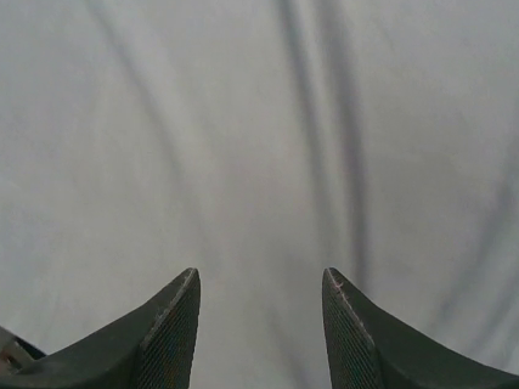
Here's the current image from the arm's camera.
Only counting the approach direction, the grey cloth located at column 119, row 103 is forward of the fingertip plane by 12.4 cm.
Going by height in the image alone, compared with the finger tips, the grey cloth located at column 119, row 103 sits higher.
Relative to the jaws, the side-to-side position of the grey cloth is 7.5 cm left.
